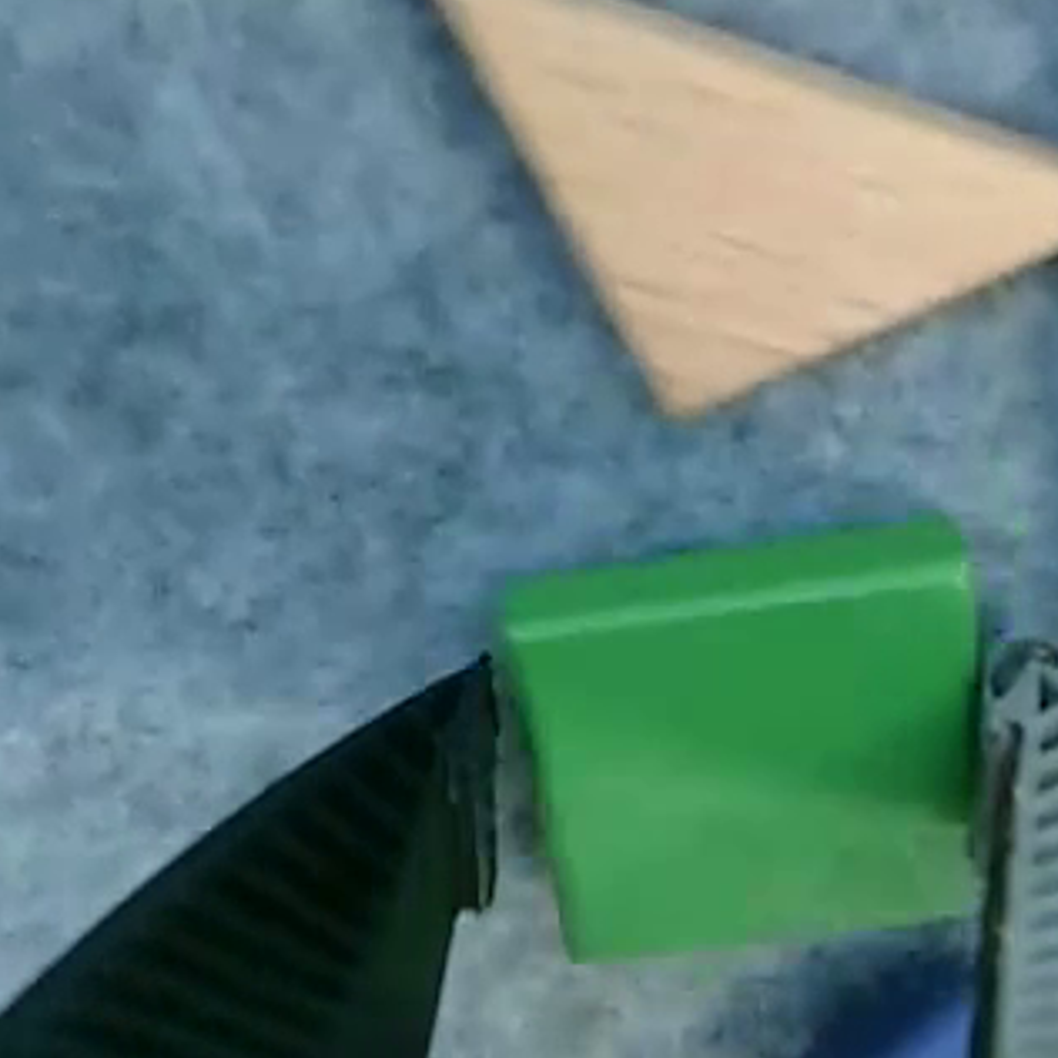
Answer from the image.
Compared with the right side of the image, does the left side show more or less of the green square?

less

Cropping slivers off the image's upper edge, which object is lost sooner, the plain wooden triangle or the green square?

the plain wooden triangle

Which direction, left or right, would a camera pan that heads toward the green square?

right

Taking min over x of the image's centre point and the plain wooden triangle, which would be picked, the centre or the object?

the centre

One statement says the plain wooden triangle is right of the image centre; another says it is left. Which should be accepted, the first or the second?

the first

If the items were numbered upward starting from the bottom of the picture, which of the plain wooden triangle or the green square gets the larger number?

the plain wooden triangle

